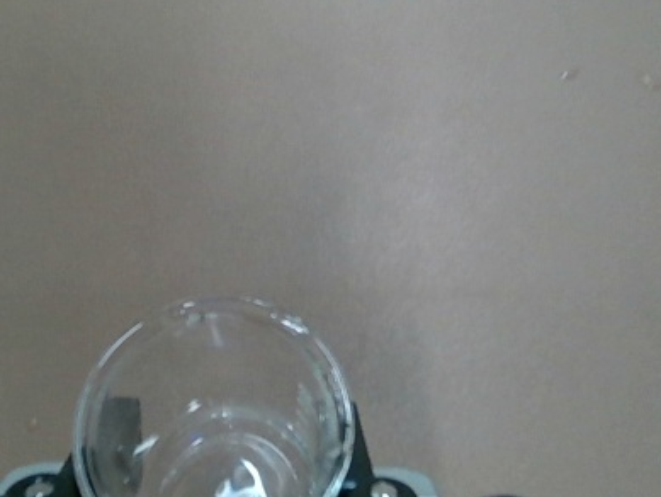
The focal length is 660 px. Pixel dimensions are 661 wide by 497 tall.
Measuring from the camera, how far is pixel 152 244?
0.715 feet

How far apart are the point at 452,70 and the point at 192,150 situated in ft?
0.337

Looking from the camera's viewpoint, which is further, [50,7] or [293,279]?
[50,7]

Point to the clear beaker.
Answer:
[214, 441]

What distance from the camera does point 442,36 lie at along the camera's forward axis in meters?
0.258

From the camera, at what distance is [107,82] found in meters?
0.246

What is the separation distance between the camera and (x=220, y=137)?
23.6 centimetres

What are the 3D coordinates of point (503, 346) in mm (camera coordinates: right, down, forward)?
(52, 29, 206)

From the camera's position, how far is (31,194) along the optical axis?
0.225m

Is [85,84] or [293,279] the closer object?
[293,279]

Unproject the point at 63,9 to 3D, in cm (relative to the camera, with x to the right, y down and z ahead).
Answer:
(-11.3, -10.1, 26.3)

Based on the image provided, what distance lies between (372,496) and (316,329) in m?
0.090

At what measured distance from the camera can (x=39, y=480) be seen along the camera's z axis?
11.8cm

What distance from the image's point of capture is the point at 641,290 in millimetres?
214

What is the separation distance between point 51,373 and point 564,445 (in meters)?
0.152

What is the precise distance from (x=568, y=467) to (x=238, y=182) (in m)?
0.133

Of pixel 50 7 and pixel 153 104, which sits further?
pixel 50 7

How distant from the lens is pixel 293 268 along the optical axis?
215 mm
